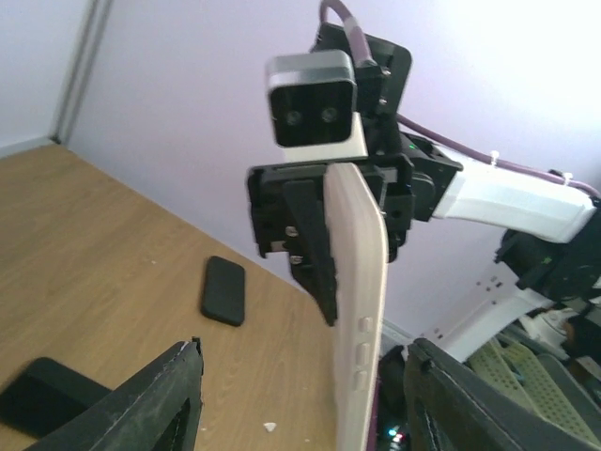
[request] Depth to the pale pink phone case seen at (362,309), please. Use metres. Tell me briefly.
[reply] 0.124 m, roughly.
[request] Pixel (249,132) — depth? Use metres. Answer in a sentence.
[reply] That's 0.731 m.
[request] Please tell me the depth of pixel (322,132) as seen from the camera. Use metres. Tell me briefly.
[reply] 0.197 m.
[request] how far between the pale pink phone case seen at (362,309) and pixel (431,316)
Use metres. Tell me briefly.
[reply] About 0.817 m, straight-line.
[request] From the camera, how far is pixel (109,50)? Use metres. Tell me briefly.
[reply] 0.696 m or so.
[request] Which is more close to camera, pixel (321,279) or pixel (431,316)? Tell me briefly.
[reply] pixel (321,279)
